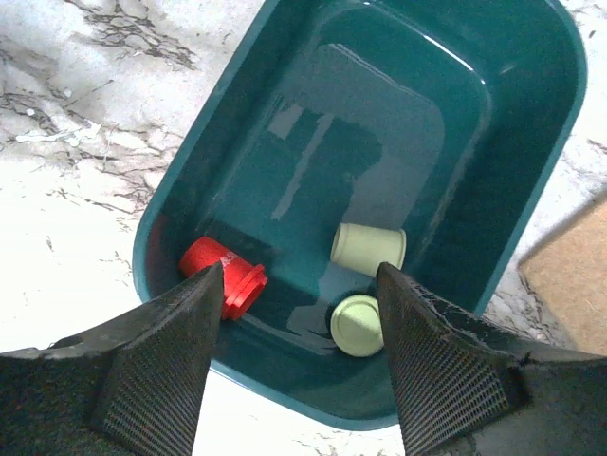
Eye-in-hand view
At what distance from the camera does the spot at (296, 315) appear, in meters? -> Roughly 0.23 m.
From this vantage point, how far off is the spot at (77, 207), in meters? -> Roughly 0.22 m.
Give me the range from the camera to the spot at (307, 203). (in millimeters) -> Roughly 235 mm.
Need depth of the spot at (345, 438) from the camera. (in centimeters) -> Roughly 24 cm.
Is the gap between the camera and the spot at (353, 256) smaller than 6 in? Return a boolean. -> False
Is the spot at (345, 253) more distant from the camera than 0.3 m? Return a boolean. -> False
